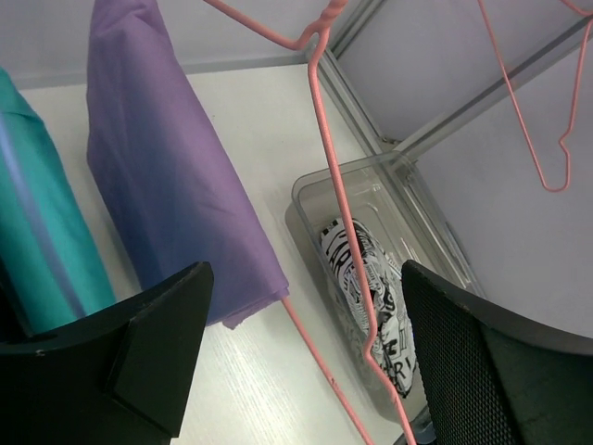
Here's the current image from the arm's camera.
In camera coordinates, pixel column 213, row 417 has a depth of 18.0 inches.
The estimated depth of pixel column 230, row 282 from the camera is 9.6 inches.
From the viewpoint of this photo, pixel column 473, row 189 is 26.9 inches away.
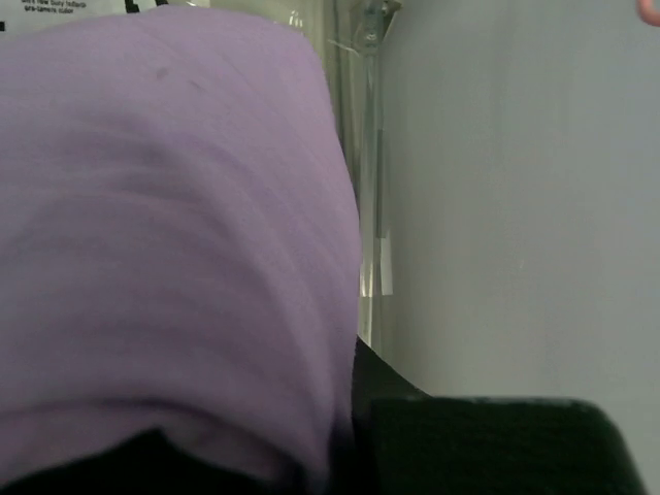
In camera coordinates, pixel column 630, row 286 has a depth of 9.1 inches.
The estimated depth of pixel column 569, row 206 from the camera is 10.1 inches.
From the viewpoint of this photo, pixel column 451, row 352 is 13.6 inches away.
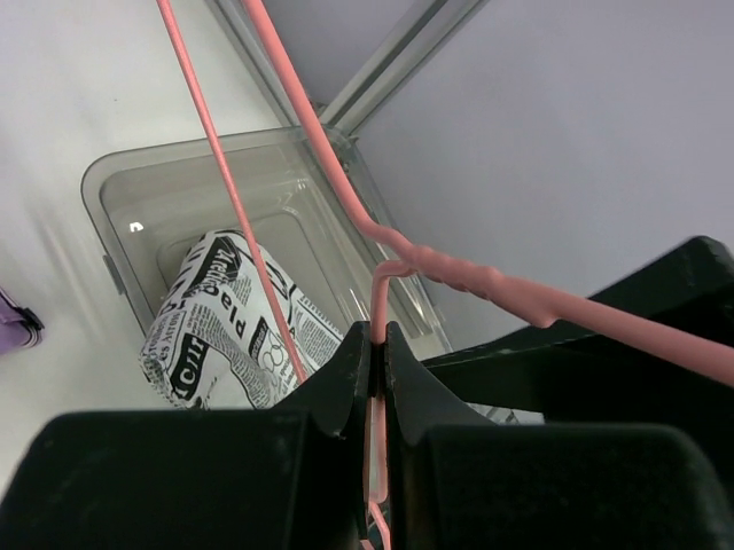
In camera coordinates, pixel column 67, row 237 has a depth of 16.8 inches.
The estimated depth of pixel column 625, row 190 from the camera is 16.3 inches.
From the viewpoint of this photo, pixel column 156, row 183 is 17.6 inches away.
